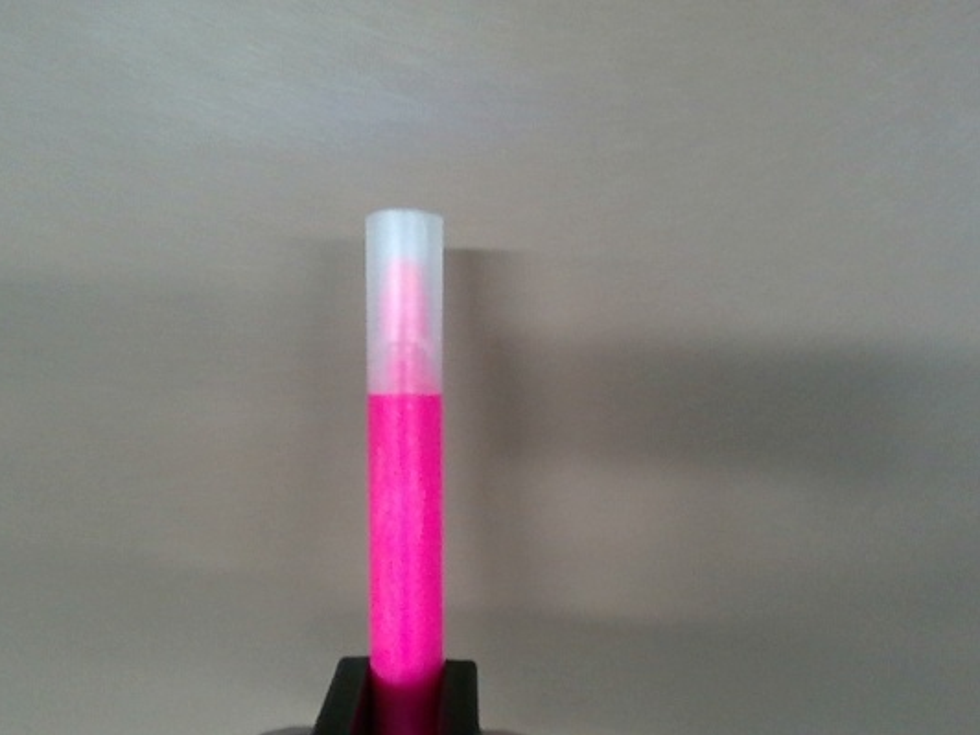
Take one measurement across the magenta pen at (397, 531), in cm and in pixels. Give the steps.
Physical span ≈ 1.5 cm
Opposite edges: (369, 531), (443, 531)
Apparent span = 443 − 369 = 74 px
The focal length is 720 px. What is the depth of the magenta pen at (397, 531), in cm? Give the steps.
Depth = focal length × physical span / apparent span = 720 × 1.5 / 74 = 14.6 cm
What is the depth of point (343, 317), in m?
0.181
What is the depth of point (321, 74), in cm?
16.4
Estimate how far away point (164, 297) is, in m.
0.184
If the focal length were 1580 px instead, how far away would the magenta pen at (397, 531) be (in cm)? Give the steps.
Depth = focal length × physical span / apparent span = 1580 × 1.5 / 74 = 32.0 cm
